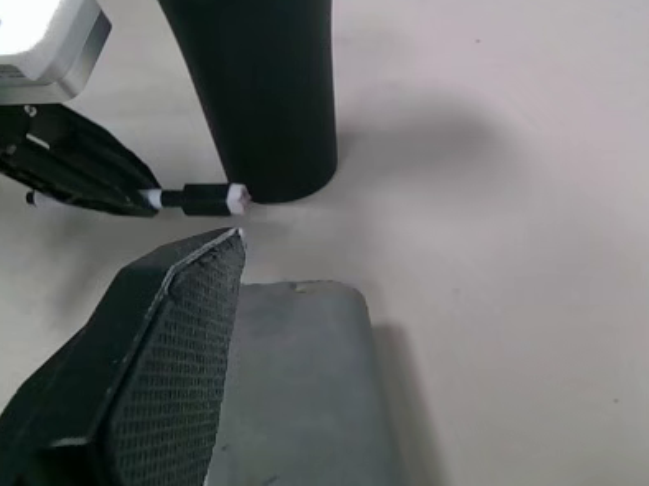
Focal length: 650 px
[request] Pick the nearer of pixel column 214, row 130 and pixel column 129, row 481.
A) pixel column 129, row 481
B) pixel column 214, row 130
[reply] A)
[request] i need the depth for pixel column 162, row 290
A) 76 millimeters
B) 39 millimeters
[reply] A)
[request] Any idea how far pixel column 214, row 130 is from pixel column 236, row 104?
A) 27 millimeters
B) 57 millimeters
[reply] A)
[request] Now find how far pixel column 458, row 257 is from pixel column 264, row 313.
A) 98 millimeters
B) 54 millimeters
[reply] A)
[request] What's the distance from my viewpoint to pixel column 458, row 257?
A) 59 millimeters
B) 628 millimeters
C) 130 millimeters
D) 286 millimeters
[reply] D)
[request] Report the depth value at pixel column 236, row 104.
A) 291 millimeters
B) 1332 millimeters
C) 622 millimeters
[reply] A)
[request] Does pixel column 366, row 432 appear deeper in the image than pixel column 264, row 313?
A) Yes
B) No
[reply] B)
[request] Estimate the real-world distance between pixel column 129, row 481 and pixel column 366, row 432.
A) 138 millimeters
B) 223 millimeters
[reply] A)
